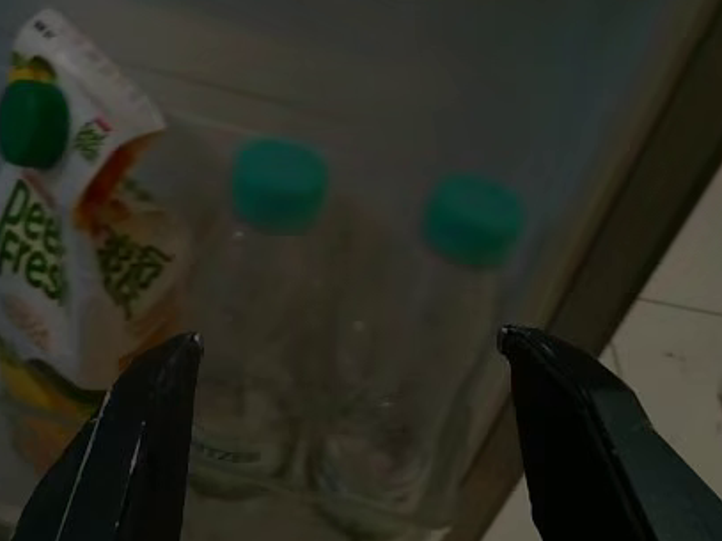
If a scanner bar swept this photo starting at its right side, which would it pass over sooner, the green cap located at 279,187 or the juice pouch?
The green cap

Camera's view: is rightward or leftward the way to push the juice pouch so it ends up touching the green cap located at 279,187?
Rightward

